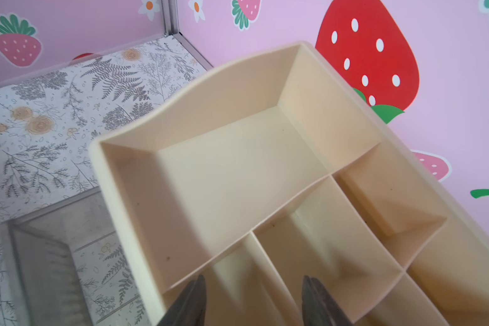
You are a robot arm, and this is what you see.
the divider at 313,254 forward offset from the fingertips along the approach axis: 0.056 m
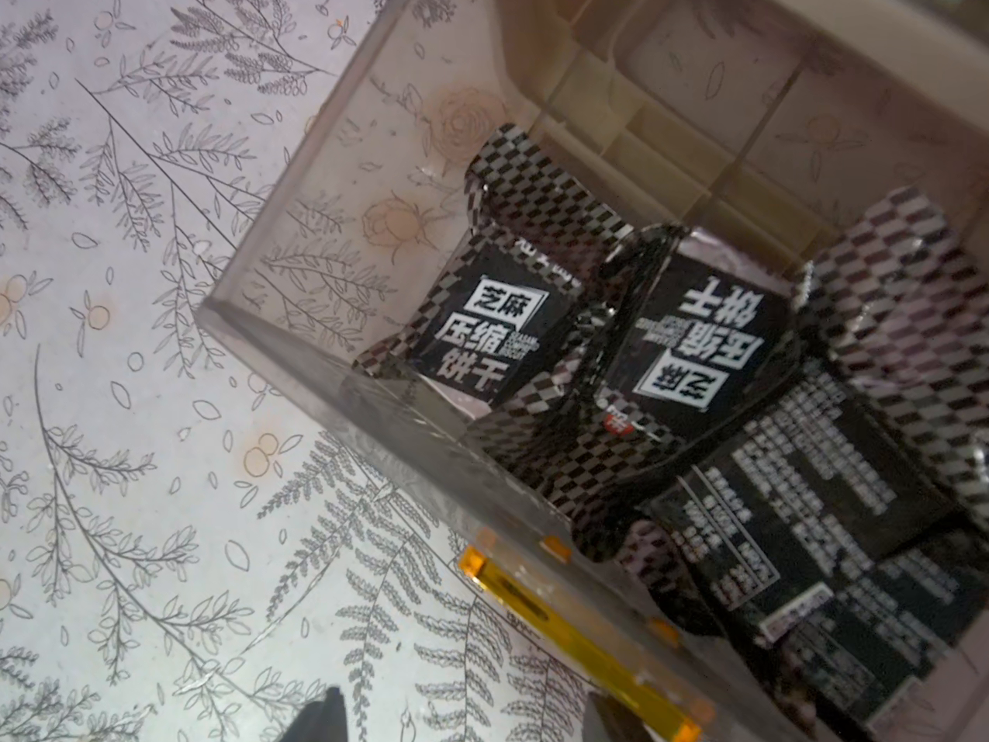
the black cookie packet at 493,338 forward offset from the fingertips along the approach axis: 0.063 m
